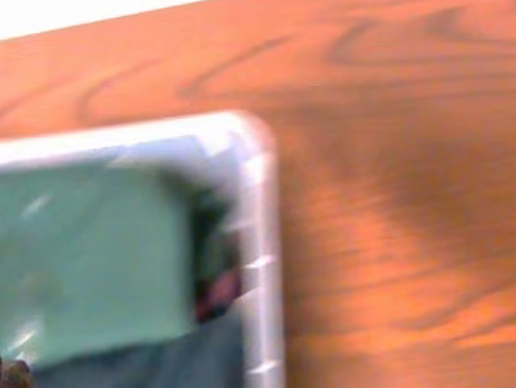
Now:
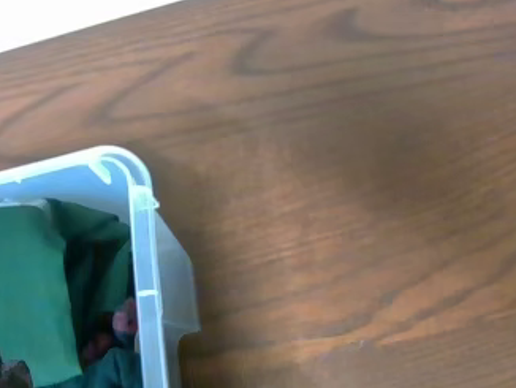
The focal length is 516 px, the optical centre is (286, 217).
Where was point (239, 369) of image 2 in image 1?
[313, 353]
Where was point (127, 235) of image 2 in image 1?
[229, 206]
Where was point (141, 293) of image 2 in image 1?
[258, 262]
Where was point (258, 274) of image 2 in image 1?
[339, 262]
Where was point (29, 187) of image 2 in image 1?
[139, 149]
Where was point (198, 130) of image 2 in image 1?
[289, 114]
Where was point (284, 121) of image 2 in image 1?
[376, 113]
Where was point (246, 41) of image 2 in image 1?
[343, 31]
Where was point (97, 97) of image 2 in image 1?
[190, 71]
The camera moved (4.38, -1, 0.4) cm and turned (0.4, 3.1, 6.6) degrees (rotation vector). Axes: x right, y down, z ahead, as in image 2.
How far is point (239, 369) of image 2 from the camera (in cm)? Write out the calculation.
Same point in image 1: (313, 353)
Lens distortion: small
Without the rotation = (313, 353) rotated by (-0.4, -3.1, -6.6) degrees = (301, 354)
Shift in x = 301 − 239 = 62 px
Pixels from centre = 301 − 286 = 15 px
Depth = (focal length × move right − pixels from centre × move ahead) ÷ shift = (516 × 4.38 − 15 × 0.4) ÷ 62 = (2260.08 − 6) ÷ 62 = 2254.08 ÷ 62 = 36.4 cm
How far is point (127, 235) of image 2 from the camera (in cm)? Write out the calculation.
Same point in image 1: (229, 206)
Lens distortion: small
Without the rotation = (229, 206) rotated by (-0.4, -3.1, -6.6) degrees = (200, 218)
Shift in x = 200 − 127 = 73 px
Pixels from centre = 200 − 286 = -86 px
Depth = (focal length × move right − pixels from centre × move ahead) ÷ shift = (516 × 4.38 − (-86) × 0.4) ÷ 73 = (2260.08 − (-34.4)) ÷ 73 = 2294.48 ÷ 73 = 31.4 cm
